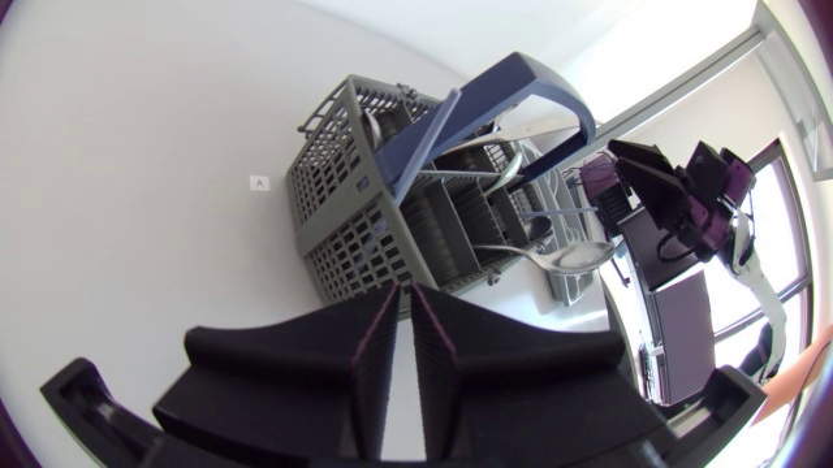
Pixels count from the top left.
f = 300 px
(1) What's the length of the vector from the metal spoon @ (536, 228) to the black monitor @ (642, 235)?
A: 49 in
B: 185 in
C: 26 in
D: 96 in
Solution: A
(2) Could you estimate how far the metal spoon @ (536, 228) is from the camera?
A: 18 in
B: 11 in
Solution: B
